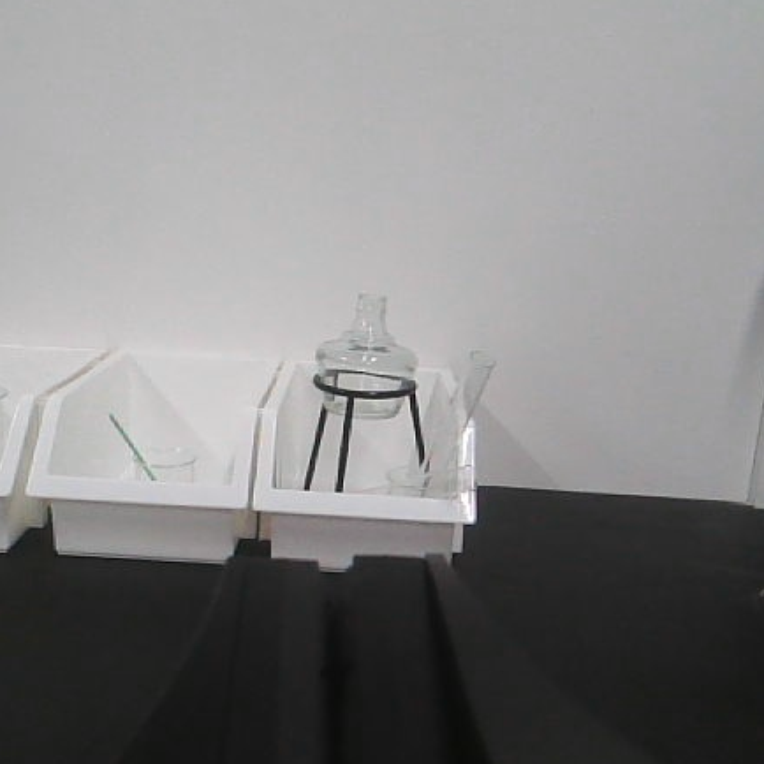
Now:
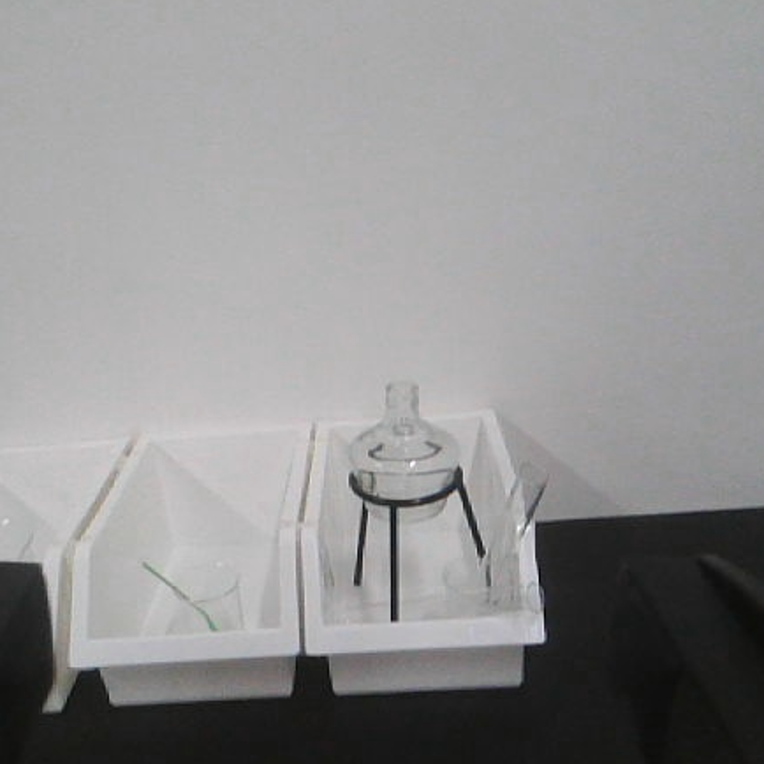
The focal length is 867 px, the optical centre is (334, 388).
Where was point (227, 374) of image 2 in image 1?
[211, 299]
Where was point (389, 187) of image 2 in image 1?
[383, 146]
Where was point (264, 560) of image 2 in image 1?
[218, 478]
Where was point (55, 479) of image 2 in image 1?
[30, 377]
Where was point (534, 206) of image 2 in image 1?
[508, 183]
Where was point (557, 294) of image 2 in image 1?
[519, 268]
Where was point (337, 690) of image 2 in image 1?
[275, 556]
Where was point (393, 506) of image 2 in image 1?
[350, 397]
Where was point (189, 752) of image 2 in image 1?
[126, 587]
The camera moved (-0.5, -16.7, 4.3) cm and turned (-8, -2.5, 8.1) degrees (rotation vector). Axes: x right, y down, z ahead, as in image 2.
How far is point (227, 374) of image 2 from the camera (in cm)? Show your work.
In image 1: (211, 299)
Lens distortion: small
Without the rotation = (211, 299) rotated by (8, 2.5, -8.1) degrees = (227, 191)
Disparity in y = 191 - 374 = -183 px
Pixels from centre = 191 - 388 = -197 px
Depth = (focal length * move down - pixels from centre * move ahead) / disparity = (867 * (-16.7) - (-197) * 4.3) / (-183) = (-14478.9 - (-847.1)) / (-183) = -13631.8 / (-183) = 74.5 cm
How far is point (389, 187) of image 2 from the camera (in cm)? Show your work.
In image 1: (383, 146)
Lens distortion: small
Without the rotation = (383, 146) rotated by (8, 2.5, -8.1) degrees = (379, 1)
Disparity in y = 1 - 187 = -186 px
Pixels from centre = 1 - 388 = -387 px
Depth = (focal length * move down - pixels from centre * move ahead) / disparity = (867 * (-16.7) - (-387) * 4.3) / (-186) = (-14478.9 - (-1664.1)) / (-186) = -12814.8 / (-186) = 68.9 cm
